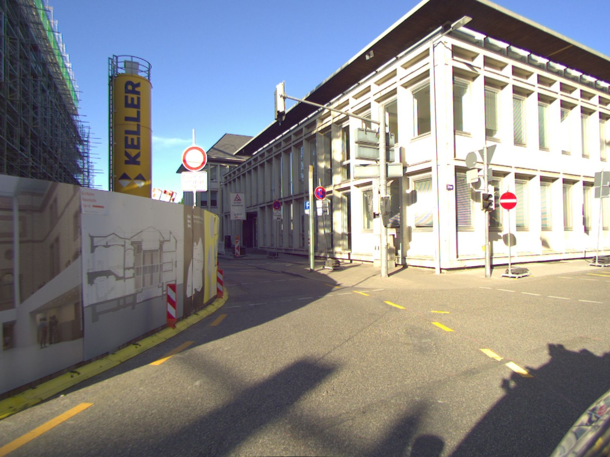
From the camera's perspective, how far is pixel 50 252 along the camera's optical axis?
391cm

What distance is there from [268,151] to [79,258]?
28.8 meters

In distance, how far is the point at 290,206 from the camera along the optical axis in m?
28.6

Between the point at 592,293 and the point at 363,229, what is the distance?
1113cm

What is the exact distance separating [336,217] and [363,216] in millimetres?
2251

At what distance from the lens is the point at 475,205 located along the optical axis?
15.4m

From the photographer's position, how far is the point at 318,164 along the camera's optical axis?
23.3 m

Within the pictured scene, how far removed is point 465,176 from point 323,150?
1019cm

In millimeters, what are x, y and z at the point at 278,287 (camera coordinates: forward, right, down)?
(11266, -789, 1695)

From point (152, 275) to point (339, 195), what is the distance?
655 inches

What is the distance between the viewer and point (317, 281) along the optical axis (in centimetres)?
1301

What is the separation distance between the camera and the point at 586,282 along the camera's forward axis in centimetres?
1130

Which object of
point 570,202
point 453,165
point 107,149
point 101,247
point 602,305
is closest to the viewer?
point 101,247

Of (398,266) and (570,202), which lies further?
(570,202)

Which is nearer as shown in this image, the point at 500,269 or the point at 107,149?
the point at 500,269

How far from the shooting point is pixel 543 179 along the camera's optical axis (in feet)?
57.5

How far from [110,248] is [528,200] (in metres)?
17.9

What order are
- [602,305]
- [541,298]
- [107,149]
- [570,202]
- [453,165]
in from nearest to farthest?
1. [602,305]
2. [541,298]
3. [453,165]
4. [570,202]
5. [107,149]

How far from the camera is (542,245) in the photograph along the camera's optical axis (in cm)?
1729

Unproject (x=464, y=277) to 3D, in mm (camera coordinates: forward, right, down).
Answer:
(12822, 5322, 1574)

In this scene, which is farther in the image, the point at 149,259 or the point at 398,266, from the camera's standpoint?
the point at 398,266

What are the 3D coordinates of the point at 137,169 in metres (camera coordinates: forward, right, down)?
(23.17, -10.38, -3.54)

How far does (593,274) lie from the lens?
13261 millimetres
